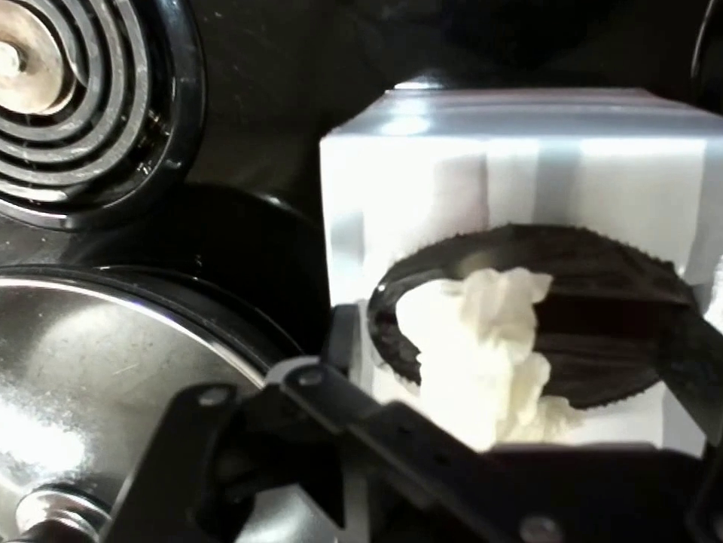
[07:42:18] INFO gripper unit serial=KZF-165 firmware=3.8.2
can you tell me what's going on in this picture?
a black gripper is over a light-colored tissue box with a white tissue sticking out, sitting on a black stove next to a coil burner and a shiny round lid.

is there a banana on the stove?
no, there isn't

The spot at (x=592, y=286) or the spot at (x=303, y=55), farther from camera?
spot at (x=303, y=55)

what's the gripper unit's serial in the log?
the serial is KZF-165.

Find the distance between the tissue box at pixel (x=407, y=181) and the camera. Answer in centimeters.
14.5

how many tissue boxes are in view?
just one

